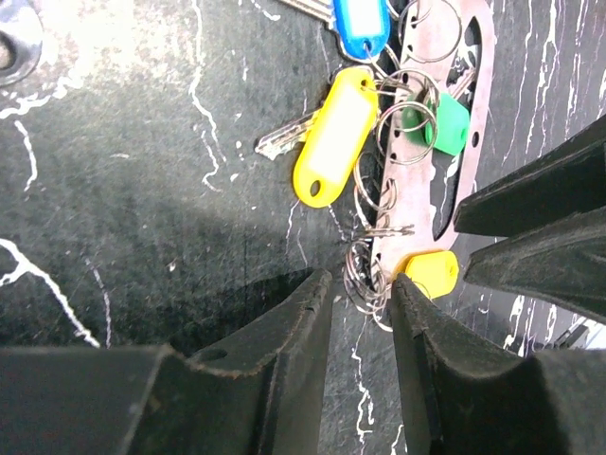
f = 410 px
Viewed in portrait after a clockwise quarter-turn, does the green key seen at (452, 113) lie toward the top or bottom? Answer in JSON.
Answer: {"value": "bottom"}
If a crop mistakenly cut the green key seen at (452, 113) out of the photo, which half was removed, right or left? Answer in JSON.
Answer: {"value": "right"}
